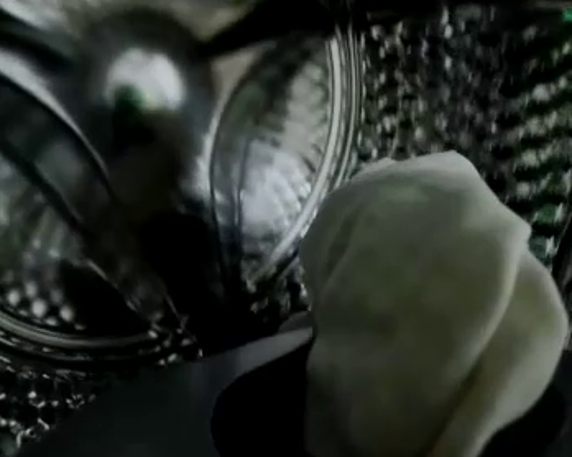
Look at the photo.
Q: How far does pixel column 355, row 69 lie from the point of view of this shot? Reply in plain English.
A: The range from the camera to pixel column 355, row 69 is 282 millimetres.
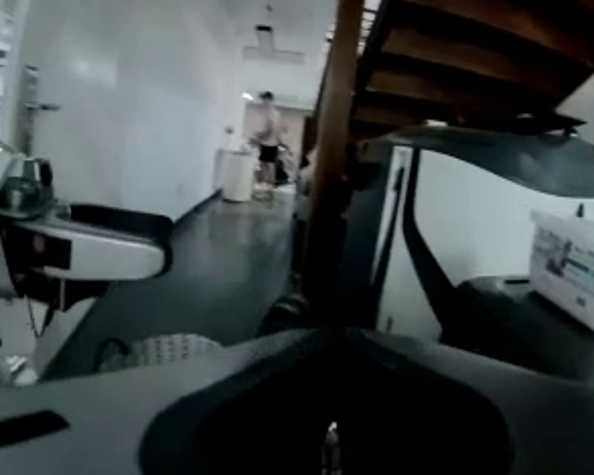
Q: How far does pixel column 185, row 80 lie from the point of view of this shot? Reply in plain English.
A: The range from the camera to pixel column 185, row 80 is 2466 millimetres.
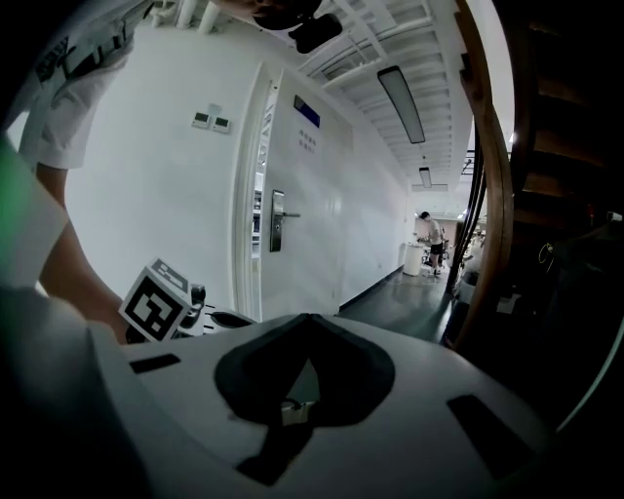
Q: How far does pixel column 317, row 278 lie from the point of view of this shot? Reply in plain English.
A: The range from the camera to pixel column 317, row 278 is 1179 millimetres.
